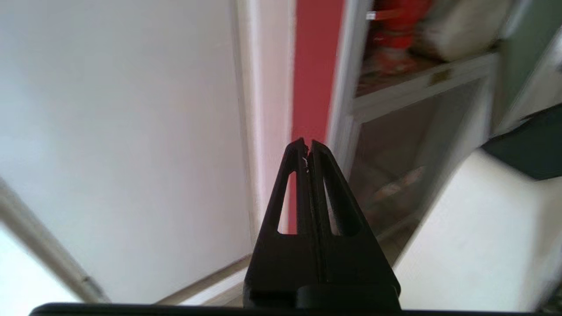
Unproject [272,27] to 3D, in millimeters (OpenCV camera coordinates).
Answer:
(-19, -290, 621)

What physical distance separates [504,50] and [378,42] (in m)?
0.467

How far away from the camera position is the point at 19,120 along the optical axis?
0.490 meters

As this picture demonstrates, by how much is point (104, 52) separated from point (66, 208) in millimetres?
356

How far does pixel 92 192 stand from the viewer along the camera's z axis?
2.060 feet

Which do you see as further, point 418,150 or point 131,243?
point 418,150

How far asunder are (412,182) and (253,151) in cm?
60.4

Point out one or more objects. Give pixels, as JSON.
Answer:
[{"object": "dark glass panel", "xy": [404, 153]}]

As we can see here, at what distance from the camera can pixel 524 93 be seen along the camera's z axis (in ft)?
2.824

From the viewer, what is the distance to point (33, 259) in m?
0.607

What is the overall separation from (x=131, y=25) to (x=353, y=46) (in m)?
0.400

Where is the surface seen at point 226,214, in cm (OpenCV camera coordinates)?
(-17.5, 17.2, 90.3)

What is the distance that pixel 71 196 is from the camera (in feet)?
1.999

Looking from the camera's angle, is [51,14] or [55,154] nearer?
[51,14]

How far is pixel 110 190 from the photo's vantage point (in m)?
0.649

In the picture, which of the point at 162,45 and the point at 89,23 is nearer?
the point at 89,23

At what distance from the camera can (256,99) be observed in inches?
28.11

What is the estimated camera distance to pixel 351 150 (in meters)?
0.694
